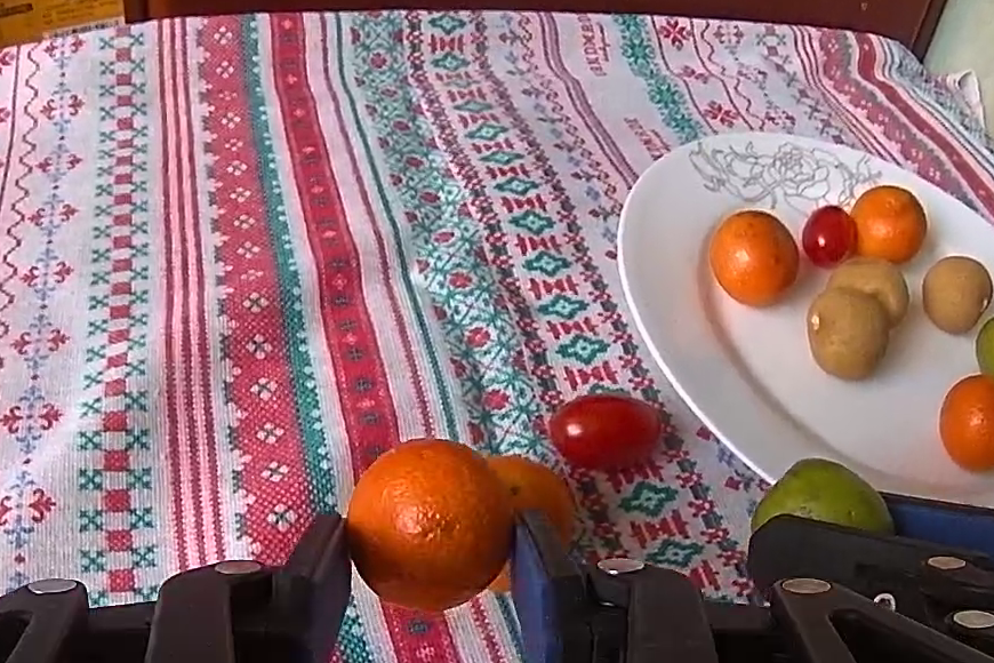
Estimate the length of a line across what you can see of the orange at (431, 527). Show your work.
Real size ≈ 3.0 cm
Opposite edges: (393, 450), (468, 600)
Size in pixels = √((468 − 393)² + (600 − 450)²) = 168 px
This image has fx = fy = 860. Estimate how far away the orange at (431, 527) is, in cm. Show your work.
Distance from the camera = focal length × real size ÷ size in pixels = 860 × 3.0 ÷ 168 = 15.4 cm
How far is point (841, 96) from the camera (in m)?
0.399
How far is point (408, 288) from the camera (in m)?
0.265
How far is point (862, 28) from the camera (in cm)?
42.9
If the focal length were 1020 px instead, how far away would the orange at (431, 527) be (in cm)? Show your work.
Distance from the camera = focal length × real size ÷ size in pixels = 1020 × 3.0 ÷ 168 = 18.2 cm
